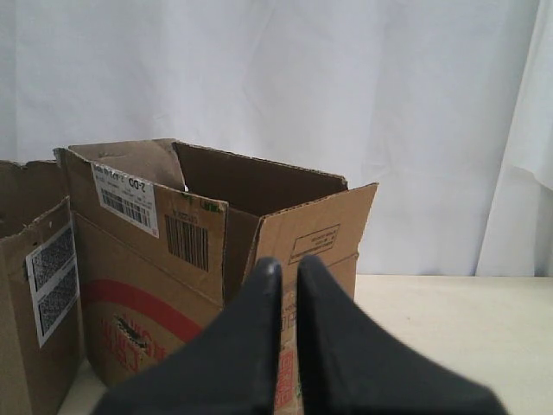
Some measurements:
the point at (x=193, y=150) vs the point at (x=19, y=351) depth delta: 4.0 inches.
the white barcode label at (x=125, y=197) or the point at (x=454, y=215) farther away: The point at (x=454, y=215).
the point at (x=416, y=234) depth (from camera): 27.1 inches.
